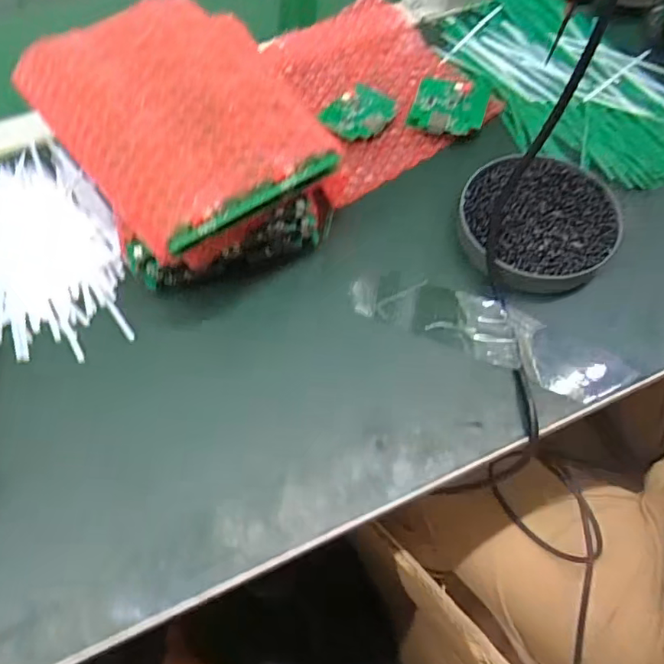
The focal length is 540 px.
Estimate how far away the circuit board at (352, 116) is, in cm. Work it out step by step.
Edge pixels: (334, 134), (387, 95)
True size ≈ 5.7 cm
Apparent size = √((387 − 334)² + (134 − 95)²) = 66 px
Depth = focal length × true size ÷ apparent size = 540 × 5.7 ÷ 66 = 46.6 cm
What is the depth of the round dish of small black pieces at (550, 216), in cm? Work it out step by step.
Edge pixels: (457, 223), (623, 223)
True size ≈ 12.5 cm
Apparent size = 623 − 457 = 166 px
Depth = focal length × true size ÷ apparent size = 540 × 12.5 ÷ 166 = 40.7 cm
